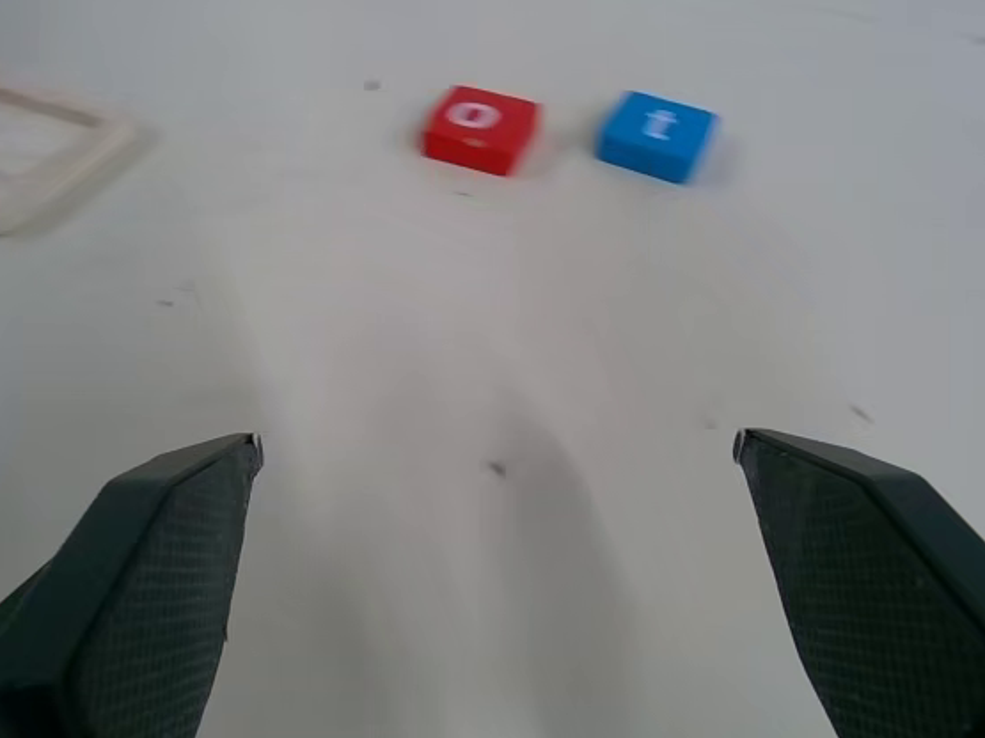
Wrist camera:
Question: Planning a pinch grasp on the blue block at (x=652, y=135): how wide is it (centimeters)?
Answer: 3.1 cm

